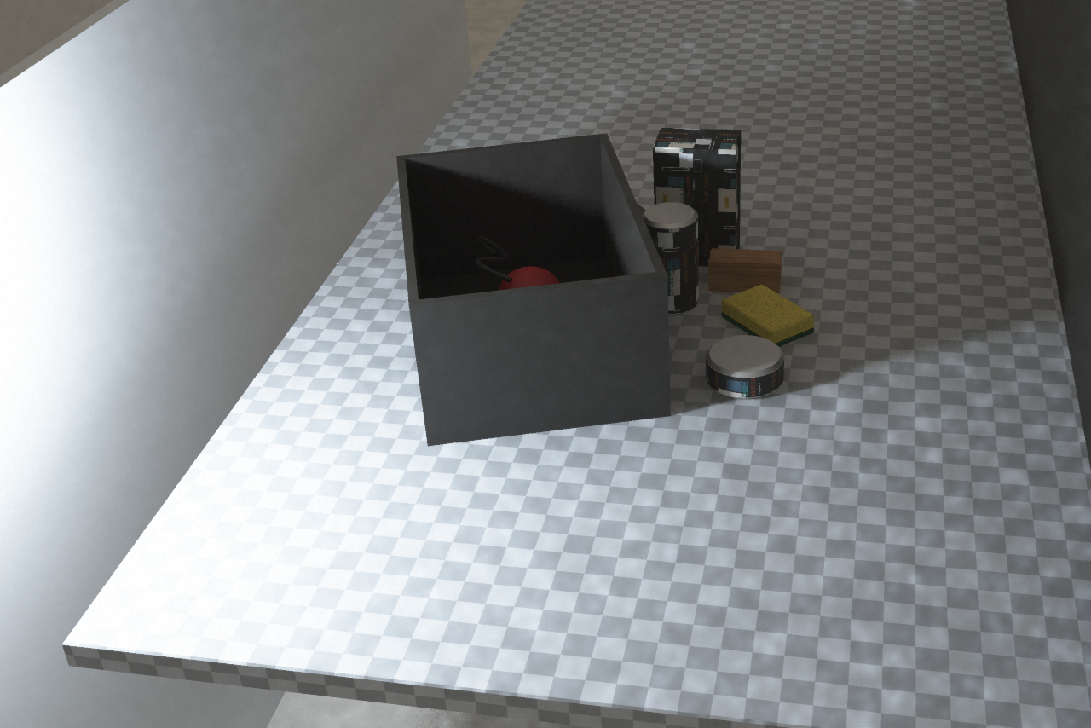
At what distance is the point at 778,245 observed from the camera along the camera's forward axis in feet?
5.923

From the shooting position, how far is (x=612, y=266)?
1746 mm

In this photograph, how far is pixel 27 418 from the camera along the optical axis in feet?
4.664

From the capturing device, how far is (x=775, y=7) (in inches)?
103.42

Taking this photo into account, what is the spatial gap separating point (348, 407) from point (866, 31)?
137.6cm

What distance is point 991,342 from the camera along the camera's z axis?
157.3cm

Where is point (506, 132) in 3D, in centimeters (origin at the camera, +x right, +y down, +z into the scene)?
(-6.1, -36.3, 219.0)

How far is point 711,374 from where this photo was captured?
1.514 m

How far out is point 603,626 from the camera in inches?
48.02

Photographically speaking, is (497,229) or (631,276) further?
(497,229)

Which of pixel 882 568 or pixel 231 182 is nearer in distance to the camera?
pixel 882 568

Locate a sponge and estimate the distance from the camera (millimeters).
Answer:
(767,315), 1608 millimeters

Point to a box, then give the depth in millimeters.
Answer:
[701, 182], 1709 millimeters

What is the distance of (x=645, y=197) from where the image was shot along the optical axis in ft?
6.417

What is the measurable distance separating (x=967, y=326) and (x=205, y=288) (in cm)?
94.0

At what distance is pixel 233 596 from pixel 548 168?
0.697m

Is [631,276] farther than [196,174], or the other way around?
[196,174]

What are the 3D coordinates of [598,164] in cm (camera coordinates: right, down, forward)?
(6.6, -24.7, 173.3)

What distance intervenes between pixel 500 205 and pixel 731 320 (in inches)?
12.90
